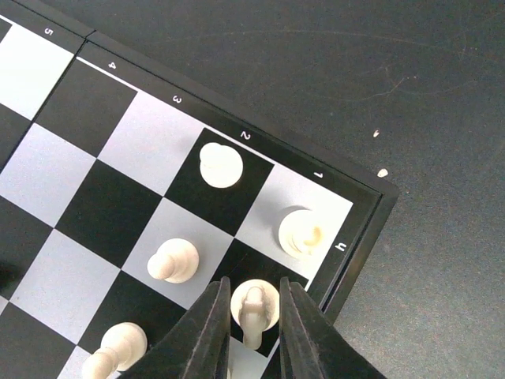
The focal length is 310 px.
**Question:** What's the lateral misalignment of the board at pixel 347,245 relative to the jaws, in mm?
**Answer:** Right 34 mm

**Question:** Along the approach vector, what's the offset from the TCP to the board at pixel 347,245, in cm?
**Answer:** 2.2 cm

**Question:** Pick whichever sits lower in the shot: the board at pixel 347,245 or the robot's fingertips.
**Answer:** The robot's fingertips

